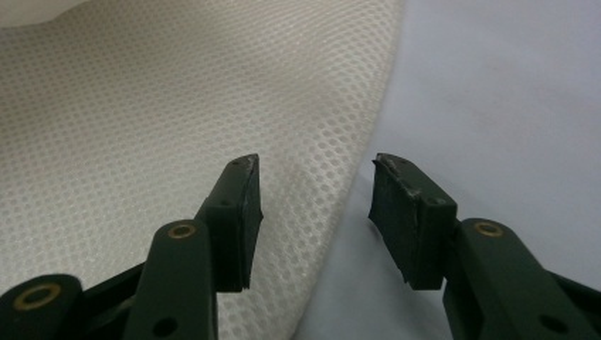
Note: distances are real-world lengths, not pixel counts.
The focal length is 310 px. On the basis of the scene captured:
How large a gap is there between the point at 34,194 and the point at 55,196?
0.010m

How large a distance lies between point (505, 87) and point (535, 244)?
0.252 ft

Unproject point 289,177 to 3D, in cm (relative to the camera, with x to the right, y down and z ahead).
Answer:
(-0.4, 0.4, 13.4)

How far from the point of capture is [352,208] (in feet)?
0.447

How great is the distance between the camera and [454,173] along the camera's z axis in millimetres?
137

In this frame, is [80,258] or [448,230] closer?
[448,230]

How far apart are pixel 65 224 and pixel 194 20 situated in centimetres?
12.8

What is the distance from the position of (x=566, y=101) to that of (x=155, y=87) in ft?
0.672

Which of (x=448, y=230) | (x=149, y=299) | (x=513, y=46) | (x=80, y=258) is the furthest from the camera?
(x=513, y=46)

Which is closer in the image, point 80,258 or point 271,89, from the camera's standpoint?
point 80,258

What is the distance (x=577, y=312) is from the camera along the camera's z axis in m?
0.049

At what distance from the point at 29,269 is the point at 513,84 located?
22.3 cm

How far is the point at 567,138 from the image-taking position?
134 mm

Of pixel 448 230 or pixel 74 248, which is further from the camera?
pixel 74 248

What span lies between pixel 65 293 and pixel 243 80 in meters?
0.133

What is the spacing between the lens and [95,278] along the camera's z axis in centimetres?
10.8

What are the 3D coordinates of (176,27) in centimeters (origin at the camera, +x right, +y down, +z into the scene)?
(-7.2, -8.3, 17.9)

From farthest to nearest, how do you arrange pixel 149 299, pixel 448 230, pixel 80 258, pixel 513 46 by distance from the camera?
pixel 513 46
pixel 80 258
pixel 448 230
pixel 149 299

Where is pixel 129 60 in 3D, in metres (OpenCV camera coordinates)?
(-0.098, -0.063, 0.176)

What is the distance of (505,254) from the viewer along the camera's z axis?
6.2cm

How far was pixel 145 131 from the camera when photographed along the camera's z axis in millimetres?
159

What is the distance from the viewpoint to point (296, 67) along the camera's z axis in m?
0.166

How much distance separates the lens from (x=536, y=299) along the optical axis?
0.170 ft
